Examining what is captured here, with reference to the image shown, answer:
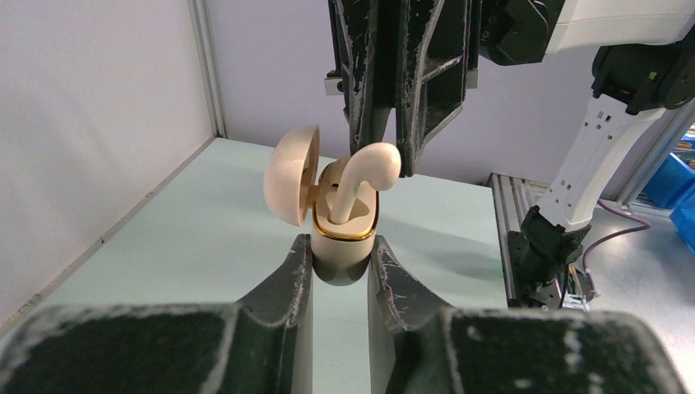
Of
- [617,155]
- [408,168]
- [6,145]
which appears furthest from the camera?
[6,145]

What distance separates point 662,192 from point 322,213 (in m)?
0.992

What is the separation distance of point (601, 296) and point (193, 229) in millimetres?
744

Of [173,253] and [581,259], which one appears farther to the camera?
[581,259]

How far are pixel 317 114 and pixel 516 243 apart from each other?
541 millimetres

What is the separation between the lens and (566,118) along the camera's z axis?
76.3 cm

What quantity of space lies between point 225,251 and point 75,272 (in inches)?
9.38

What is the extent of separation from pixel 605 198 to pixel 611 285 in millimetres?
291

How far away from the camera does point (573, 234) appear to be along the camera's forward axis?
1.715 feet

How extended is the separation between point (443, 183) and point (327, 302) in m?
0.790

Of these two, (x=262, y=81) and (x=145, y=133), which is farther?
(x=262, y=81)

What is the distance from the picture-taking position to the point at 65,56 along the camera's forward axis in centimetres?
52.8

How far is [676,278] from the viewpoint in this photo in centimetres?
65.0

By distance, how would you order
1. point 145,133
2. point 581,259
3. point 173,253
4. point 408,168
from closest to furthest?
point 408,168
point 173,253
point 581,259
point 145,133

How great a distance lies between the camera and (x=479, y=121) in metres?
0.807

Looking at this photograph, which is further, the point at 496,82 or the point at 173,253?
the point at 496,82

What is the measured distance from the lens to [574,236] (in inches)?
20.75

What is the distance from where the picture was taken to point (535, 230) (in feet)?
1.843

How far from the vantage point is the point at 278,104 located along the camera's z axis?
89.6 cm

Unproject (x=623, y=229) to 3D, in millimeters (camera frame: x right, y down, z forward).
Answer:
(589, 69, 744)

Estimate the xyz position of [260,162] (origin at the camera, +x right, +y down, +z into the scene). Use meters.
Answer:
(-0.209, -0.083, 0.853)

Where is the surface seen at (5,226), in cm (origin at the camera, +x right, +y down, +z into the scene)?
(-47.3, 4.1, 48.9)

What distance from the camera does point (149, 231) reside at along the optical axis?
65.9cm
